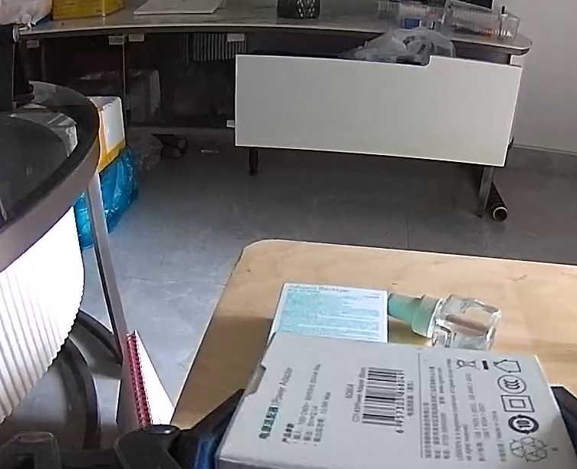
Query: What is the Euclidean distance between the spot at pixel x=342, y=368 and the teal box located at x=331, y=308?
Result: 223 mm
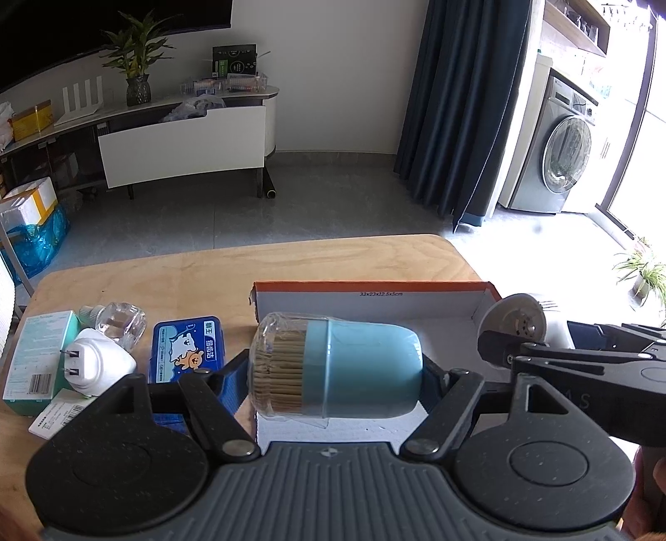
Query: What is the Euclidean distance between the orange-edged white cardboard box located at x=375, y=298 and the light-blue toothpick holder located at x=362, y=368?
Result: 165 mm
